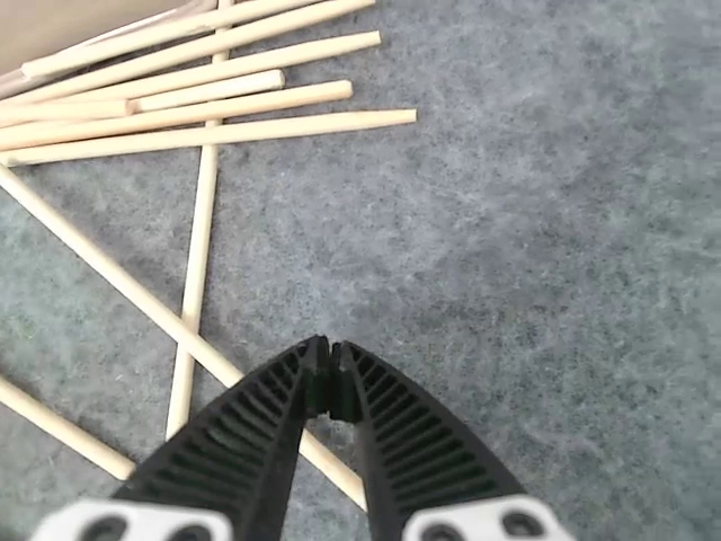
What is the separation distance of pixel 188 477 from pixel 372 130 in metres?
0.120

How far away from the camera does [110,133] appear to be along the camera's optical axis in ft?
0.579

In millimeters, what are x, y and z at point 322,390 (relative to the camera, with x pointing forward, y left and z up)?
(119, 11, -28)

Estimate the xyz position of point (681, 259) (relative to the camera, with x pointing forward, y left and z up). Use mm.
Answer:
(144, -87, 3)

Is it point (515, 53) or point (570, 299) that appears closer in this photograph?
point (570, 299)

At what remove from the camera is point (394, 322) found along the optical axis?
15.2cm

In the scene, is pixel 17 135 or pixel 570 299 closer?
pixel 570 299

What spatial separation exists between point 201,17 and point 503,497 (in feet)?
0.594

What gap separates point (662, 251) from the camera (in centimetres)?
14.5

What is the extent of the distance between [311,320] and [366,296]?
0.019 metres

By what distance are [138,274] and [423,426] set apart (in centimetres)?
11.5

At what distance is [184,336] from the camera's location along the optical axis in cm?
15.5

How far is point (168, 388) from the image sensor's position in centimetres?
15.8

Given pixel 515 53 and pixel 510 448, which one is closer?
pixel 510 448

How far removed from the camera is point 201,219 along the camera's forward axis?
0.547 feet

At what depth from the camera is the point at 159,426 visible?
0.156 m

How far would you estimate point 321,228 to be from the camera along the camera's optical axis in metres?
0.163
